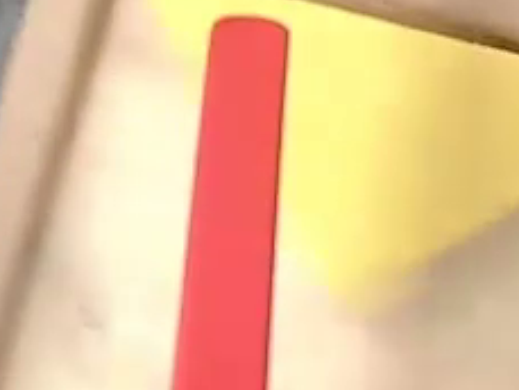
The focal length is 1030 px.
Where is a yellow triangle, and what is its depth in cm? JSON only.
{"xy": [424, 137], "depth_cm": 17.5}
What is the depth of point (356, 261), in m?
0.178
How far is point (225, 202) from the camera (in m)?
0.120
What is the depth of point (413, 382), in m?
0.186
